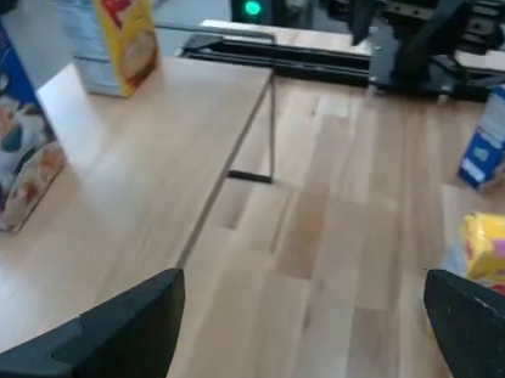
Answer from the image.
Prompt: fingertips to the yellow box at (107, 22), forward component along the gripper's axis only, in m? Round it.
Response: Approx. 0.23 metres.

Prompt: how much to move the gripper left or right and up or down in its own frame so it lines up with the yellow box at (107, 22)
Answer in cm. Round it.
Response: 14 centimetres to the left, then 9 centimetres up.

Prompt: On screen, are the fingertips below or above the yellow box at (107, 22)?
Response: Below.

